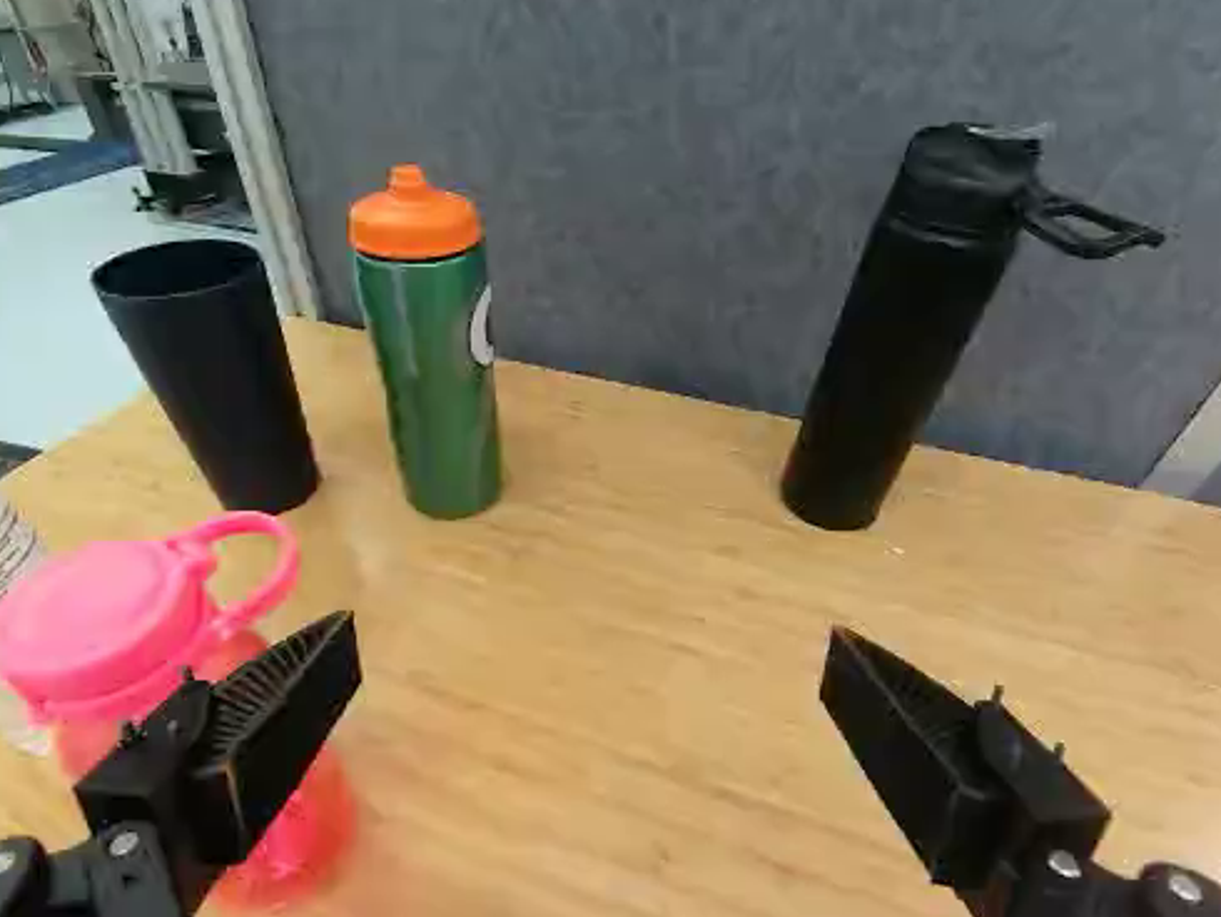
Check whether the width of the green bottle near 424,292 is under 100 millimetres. Yes.
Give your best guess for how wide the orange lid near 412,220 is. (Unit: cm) Looks like 6.7 centimetres.
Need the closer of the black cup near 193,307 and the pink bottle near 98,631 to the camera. The pink bottle, it seems.
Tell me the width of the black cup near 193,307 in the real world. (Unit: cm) I'd say 7.9 centimetres.
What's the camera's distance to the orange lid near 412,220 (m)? Estimated at 0.309 metres.
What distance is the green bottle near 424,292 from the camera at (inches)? I'd estimate 12.8 inches.
